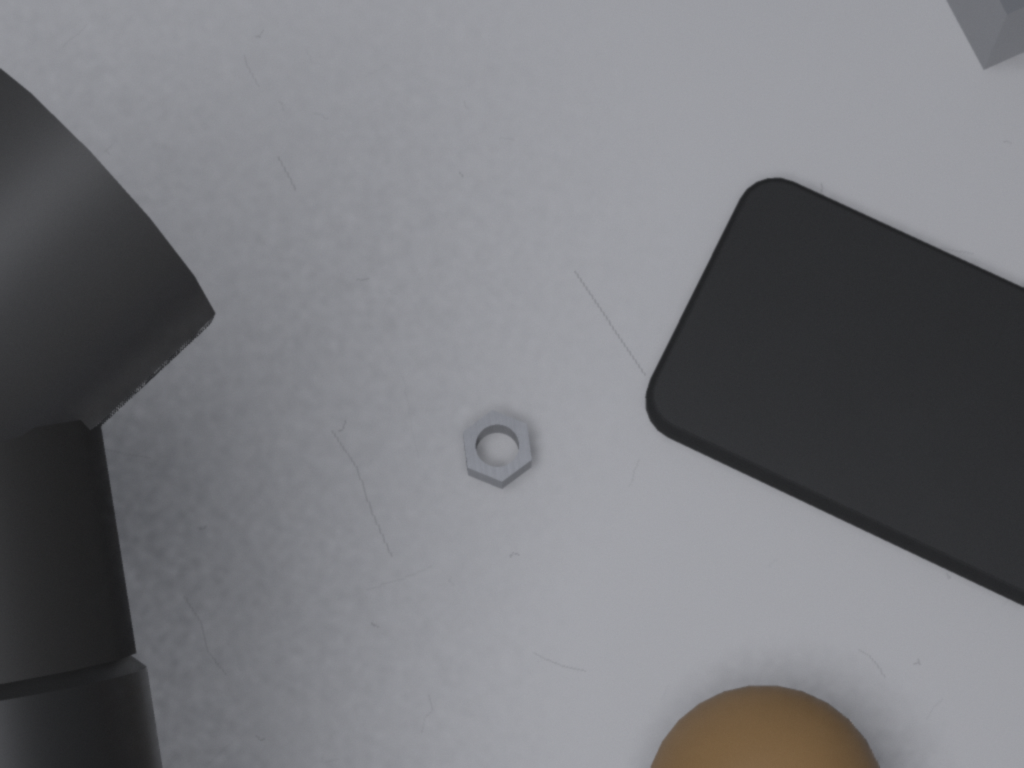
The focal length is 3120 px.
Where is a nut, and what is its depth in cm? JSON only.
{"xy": [491, 427], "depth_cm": 77.8}
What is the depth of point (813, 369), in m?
0.781
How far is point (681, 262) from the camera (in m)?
0.797
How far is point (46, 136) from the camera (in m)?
0.583
